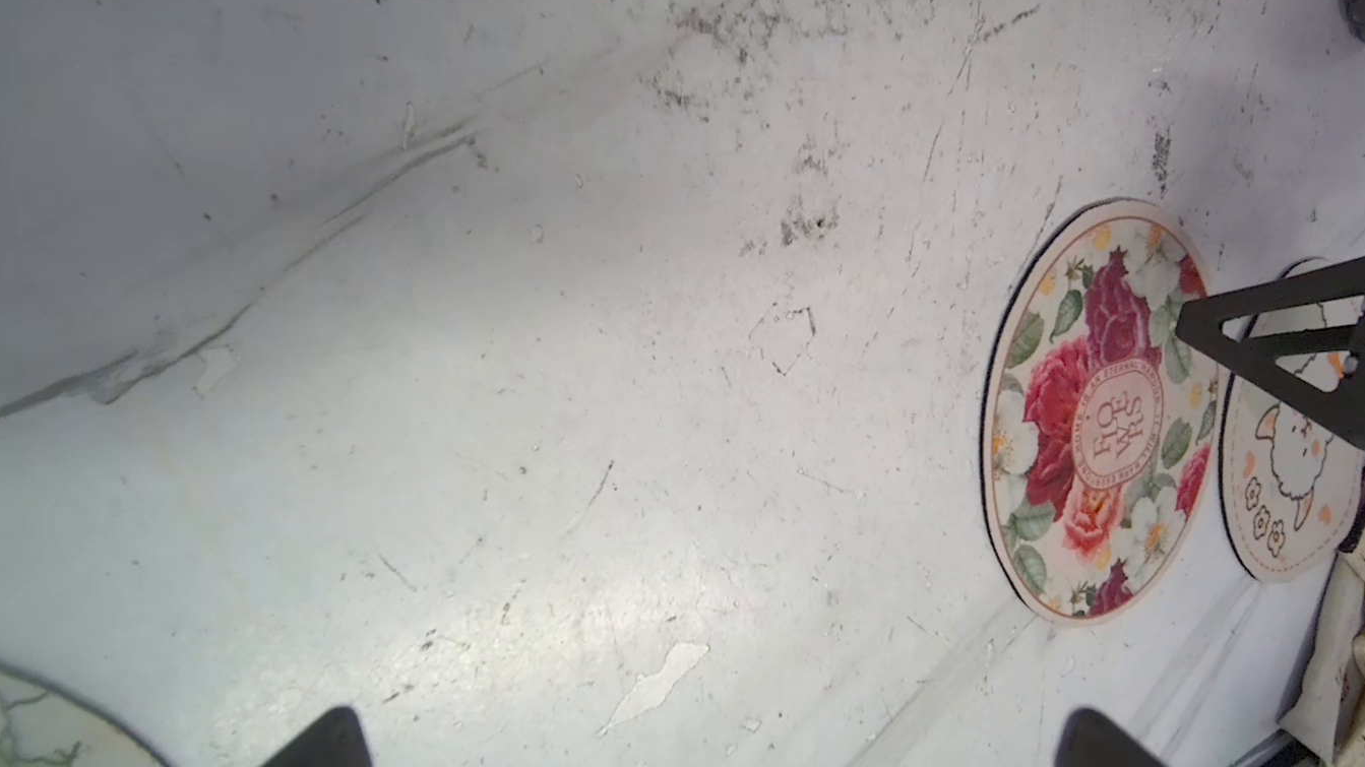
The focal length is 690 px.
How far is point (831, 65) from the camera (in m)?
0.218
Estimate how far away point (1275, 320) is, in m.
0.283
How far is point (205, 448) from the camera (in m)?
0.149
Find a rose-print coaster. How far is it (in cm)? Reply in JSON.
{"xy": [1100, 412], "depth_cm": 30.5}
